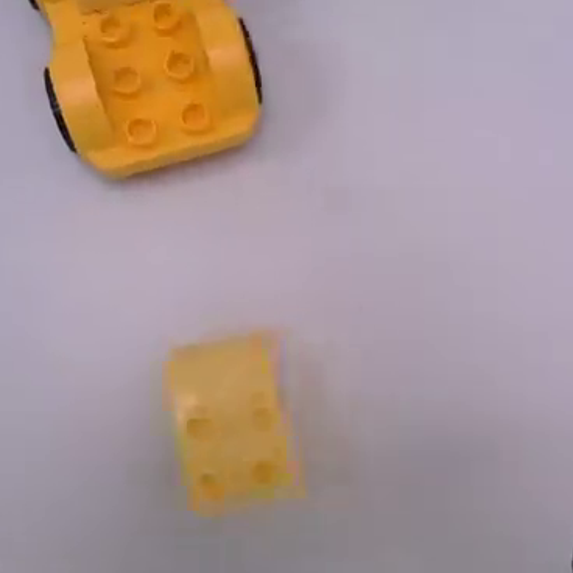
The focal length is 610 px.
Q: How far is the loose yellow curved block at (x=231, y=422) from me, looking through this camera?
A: 17.0 centimeters.
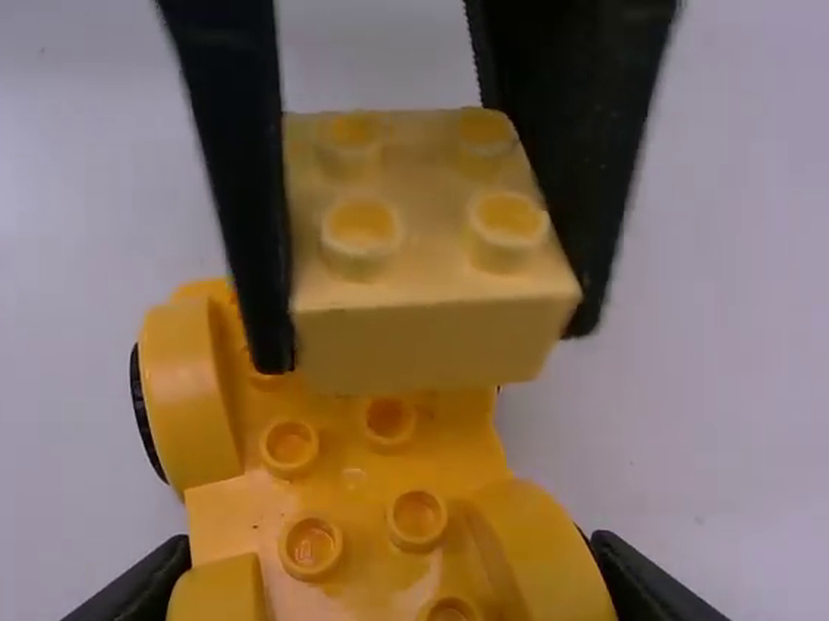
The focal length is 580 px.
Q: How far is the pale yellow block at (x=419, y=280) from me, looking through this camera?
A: 6.3 centimeters.
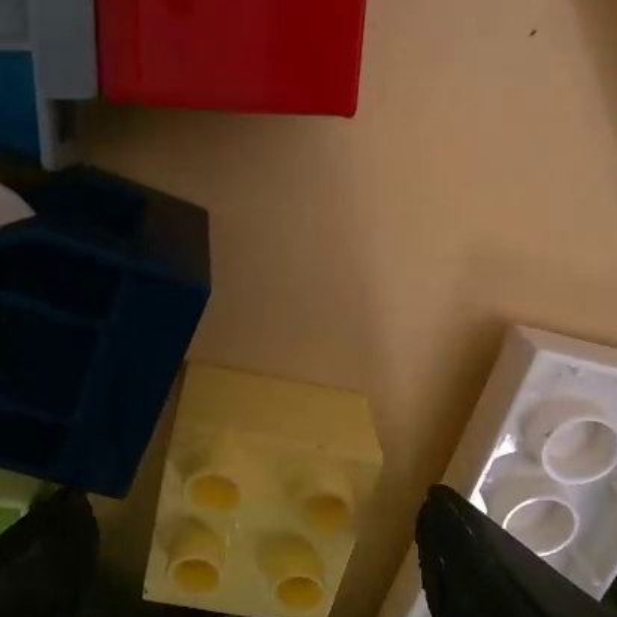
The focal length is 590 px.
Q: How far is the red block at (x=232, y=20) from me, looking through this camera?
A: 6.1 centimeters.
